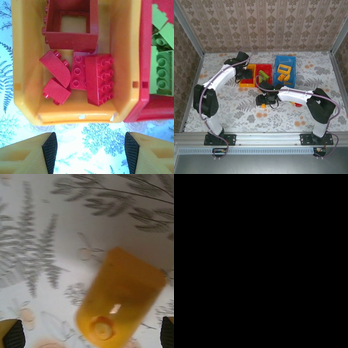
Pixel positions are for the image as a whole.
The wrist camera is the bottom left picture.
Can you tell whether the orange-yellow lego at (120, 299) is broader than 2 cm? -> yes
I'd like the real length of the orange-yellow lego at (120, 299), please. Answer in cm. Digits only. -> 5.1
